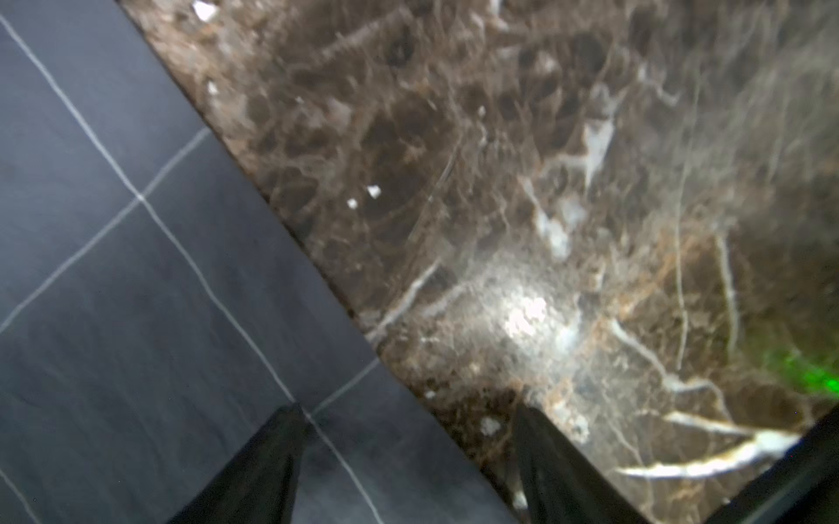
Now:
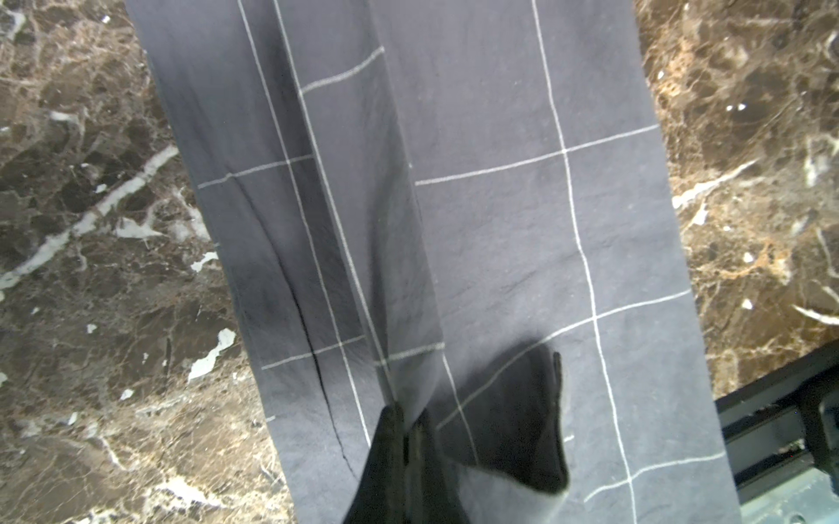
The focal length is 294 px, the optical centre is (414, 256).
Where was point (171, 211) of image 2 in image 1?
out of view
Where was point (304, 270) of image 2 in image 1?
out of view
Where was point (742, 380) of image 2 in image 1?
out of view
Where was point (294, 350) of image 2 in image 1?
out of view
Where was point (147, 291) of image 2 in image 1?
out of view
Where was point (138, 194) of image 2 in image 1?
out of view
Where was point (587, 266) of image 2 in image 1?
out of view
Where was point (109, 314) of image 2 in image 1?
out of view
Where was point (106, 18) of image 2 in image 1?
out of view
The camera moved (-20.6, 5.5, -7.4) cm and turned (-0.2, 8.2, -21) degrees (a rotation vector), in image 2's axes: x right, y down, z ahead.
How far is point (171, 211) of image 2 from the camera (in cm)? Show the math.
Same point in image 1: out of view, so can't triangulate
Depth by eye ≈ 13.8 cm
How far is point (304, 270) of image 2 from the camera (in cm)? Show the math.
Same point in image 1: out of view, so can't triangulate
Depth by eye ≈ 14.5 cm
